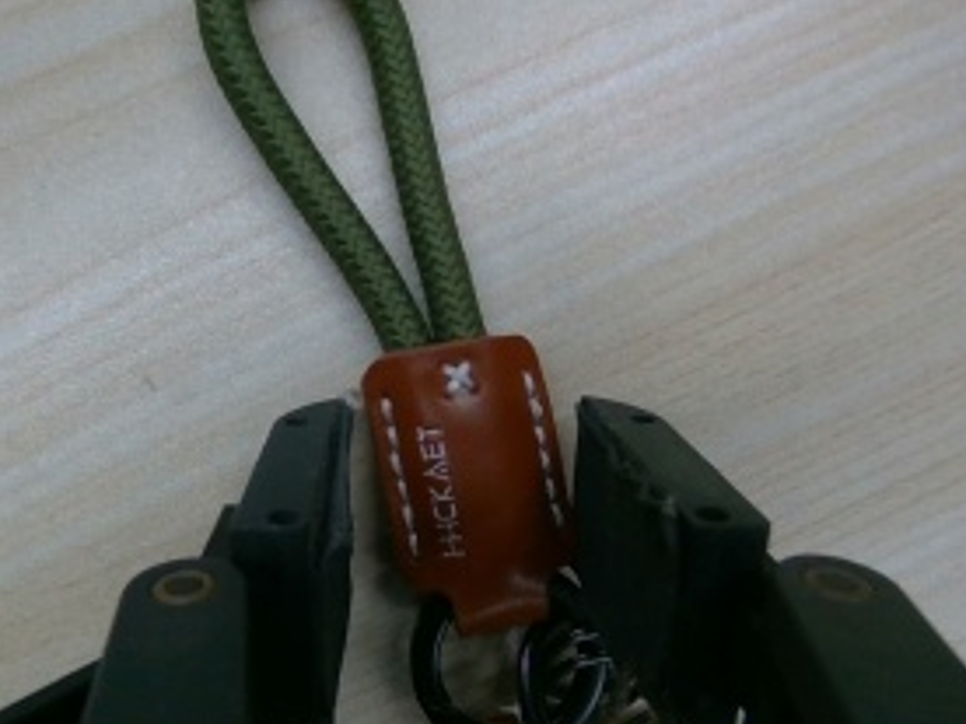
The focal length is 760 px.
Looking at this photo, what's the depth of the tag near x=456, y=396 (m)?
0.099 m
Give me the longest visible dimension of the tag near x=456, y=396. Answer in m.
0.037 m
